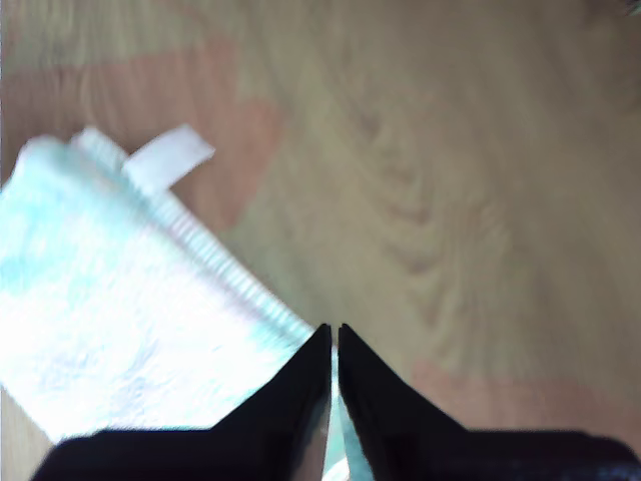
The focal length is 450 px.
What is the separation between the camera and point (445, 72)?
284 millimetres

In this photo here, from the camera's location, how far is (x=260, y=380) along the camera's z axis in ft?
0.759

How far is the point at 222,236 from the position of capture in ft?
0.870

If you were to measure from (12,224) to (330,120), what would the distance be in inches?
7.62

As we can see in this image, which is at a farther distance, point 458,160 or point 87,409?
point 458,160

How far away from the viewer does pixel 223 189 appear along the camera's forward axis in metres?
0.272

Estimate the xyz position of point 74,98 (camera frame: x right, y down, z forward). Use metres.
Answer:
(-0.162, -0.093, 0.293)

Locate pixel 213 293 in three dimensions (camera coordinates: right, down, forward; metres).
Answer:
(-0.062, 0.027, 0.248)

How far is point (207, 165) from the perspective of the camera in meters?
0.276

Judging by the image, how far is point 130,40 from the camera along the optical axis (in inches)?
11.83

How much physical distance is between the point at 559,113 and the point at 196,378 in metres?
0.257

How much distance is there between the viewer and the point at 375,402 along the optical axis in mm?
86

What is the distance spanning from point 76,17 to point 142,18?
0.154ft

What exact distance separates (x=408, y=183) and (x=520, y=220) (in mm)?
66

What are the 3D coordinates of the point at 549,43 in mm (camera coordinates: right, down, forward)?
(139, -125, 286)

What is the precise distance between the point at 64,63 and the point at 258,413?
0.308m

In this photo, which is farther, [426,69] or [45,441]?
[426,69]

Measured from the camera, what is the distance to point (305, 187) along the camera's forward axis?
0.885ft

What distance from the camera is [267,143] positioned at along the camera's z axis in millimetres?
278

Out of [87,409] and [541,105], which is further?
[541,105]

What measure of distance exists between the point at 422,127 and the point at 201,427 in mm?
207
